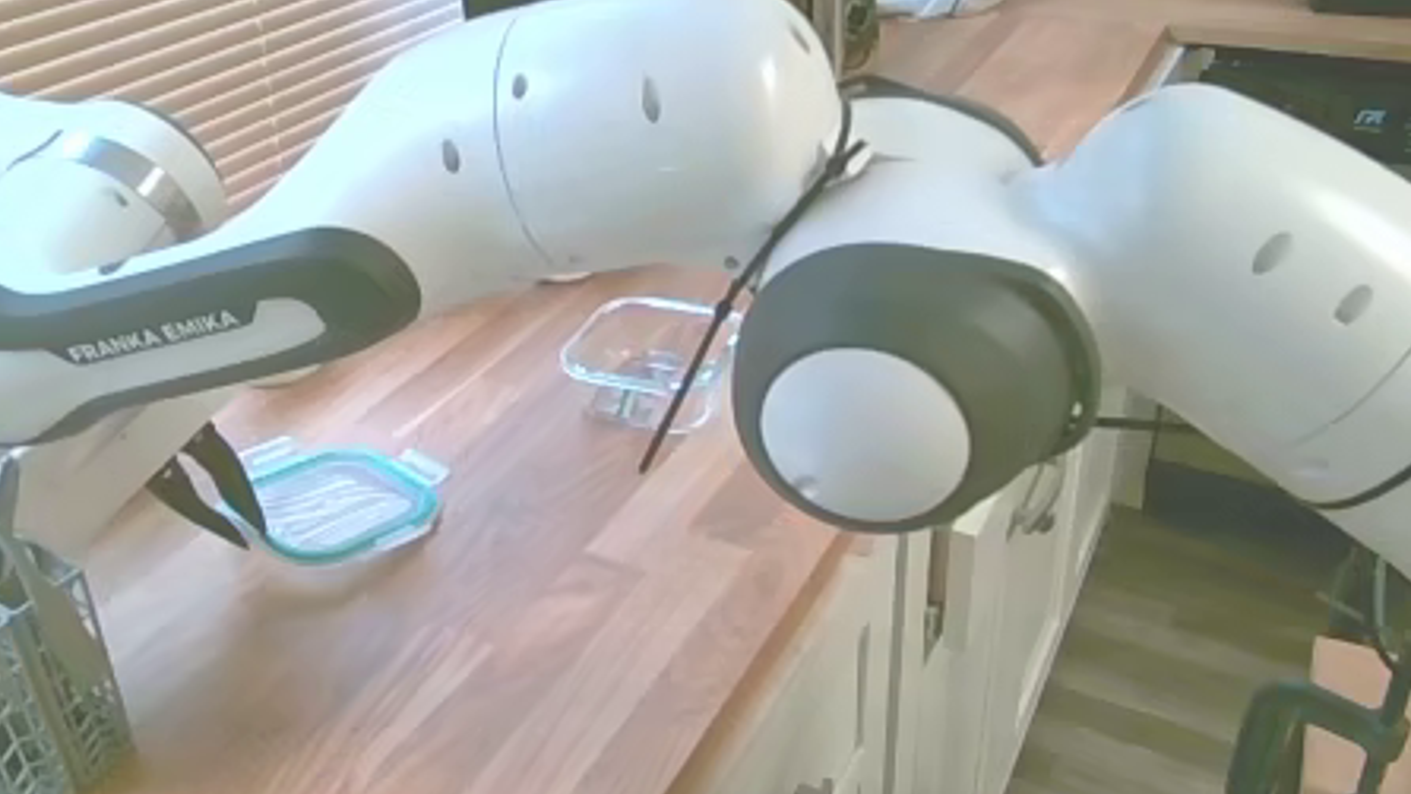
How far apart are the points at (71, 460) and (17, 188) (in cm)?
20.5
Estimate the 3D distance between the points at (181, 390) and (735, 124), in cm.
26.0
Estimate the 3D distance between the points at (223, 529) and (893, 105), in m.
0.53
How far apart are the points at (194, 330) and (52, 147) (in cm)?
16.0
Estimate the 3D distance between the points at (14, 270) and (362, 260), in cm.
17.0
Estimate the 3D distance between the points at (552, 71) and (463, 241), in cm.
7.6
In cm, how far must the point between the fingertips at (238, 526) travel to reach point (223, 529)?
2.3
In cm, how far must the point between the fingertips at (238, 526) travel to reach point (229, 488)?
4.0
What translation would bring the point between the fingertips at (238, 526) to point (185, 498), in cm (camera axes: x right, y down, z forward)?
-1.8, -2.8, -5.0
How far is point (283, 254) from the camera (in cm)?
46.7
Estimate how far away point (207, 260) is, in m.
0.48
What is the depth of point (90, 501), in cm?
71.5
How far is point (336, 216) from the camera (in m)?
0.47
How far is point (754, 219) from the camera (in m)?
0.45
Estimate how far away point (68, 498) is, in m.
0.70
